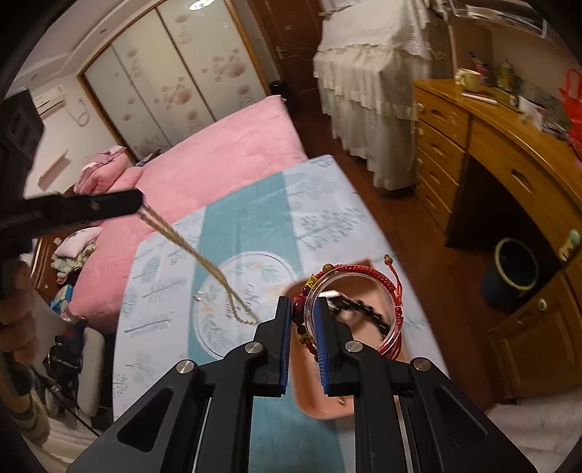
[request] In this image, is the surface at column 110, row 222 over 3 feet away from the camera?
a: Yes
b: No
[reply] a
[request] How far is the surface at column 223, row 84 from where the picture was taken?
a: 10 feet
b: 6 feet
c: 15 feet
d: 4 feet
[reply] b
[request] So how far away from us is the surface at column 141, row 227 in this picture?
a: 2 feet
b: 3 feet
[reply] b
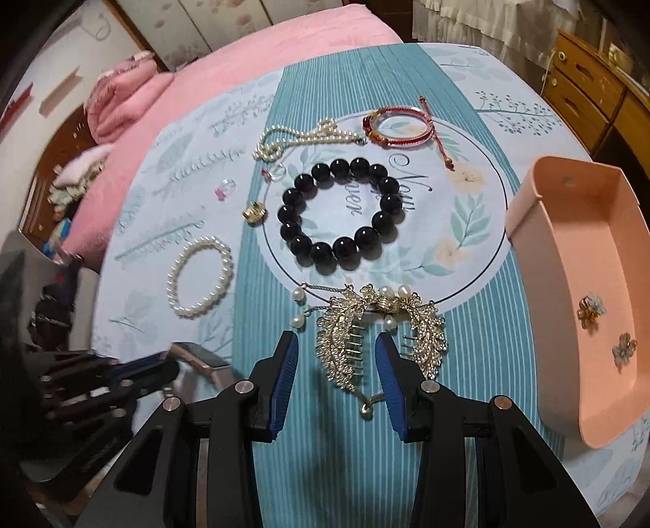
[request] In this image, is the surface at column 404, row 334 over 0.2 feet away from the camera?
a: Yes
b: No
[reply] a
